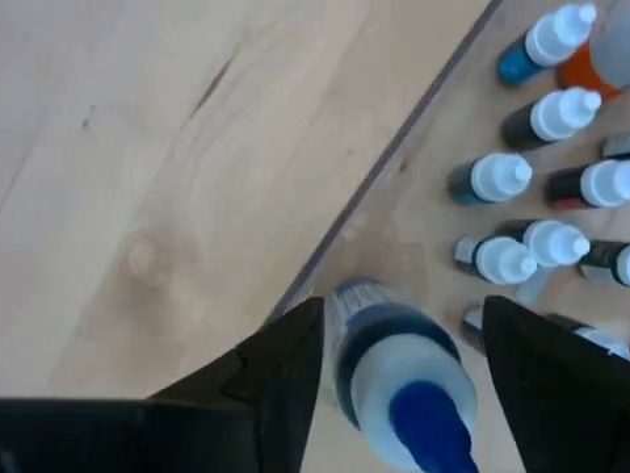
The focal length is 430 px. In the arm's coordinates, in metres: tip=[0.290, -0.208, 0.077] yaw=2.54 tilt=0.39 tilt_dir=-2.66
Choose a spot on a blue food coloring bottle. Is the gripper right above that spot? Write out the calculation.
Blue food coloring bottle: at (395, 381)
Going straight down, the gripper lands at: (391, 315)
Error right in the image: about -0.005 m
Error up in the image: about -0.010 m
Image right, in the arm's axes = (cos(yaw), sin(yaw)) = (cos(2.54), sin(2.54)) = (-0.824, 0.566)
Image up, in the arm's axes = (-sin(yaw), cos(yaw)) = (-0.566, -0.824)
Move = error right * image right + error up * image up = -0.005 * (-0.824, 0.566) + (-0.010) * (-0.566, -0.824) = (0.010, 0.005) m
Target = tip + move = (0.290, -0.208) + (0.010, 0.005) = (0.300, -0.203) m
Distance to move = sqrt(0.010^2 + 0.005^2) = 0.011 m
Lined up (within 0.02 m)? 0.011 < 0.02, so yes
